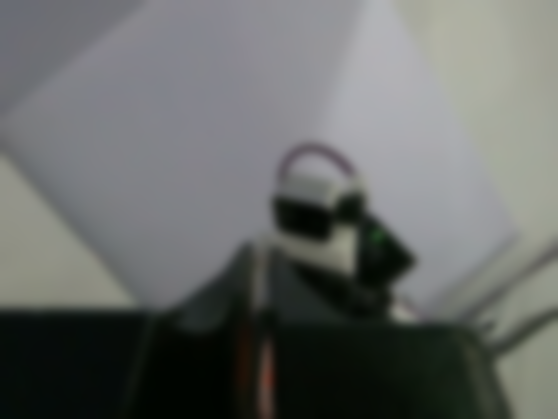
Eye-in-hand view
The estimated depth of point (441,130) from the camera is 32in.
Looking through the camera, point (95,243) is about 31in away.
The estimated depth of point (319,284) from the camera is 9in.
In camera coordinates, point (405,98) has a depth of 32in.
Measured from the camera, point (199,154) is 30in away.
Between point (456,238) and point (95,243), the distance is 35in.
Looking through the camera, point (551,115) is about 34in away.
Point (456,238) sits 34in from the camera.
